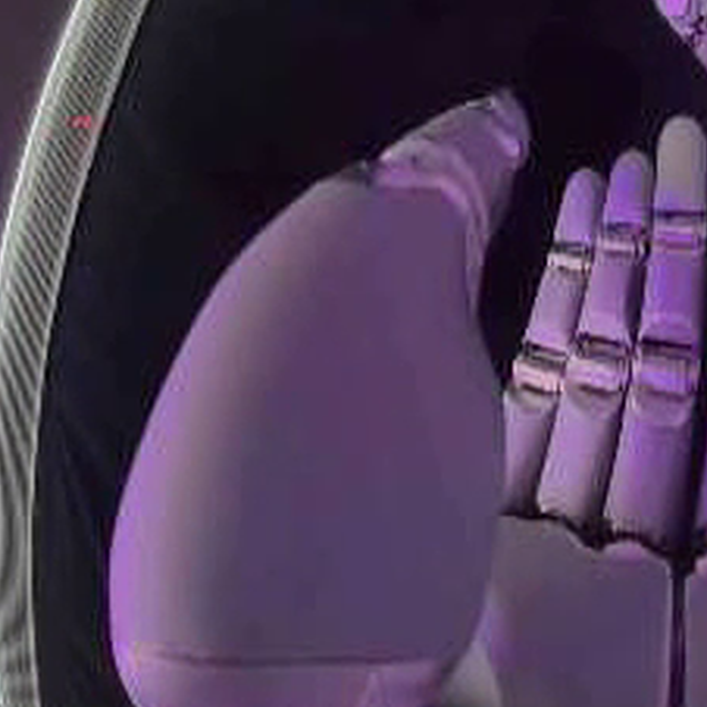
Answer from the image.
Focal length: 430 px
**From the camera, how far is the surface at (527, 48)?
[A] 28.9 cm
[B] 54.4 cm**
B

**Does the camera see the surface at (79, 236) at a greater distance than the surface at (261, 7)?
[A] No
[B] Yes**
B

**What's the range from the camera to the surface at (145, 301)?
[A] 90.6 cm
[B] 140.7 cm**
A

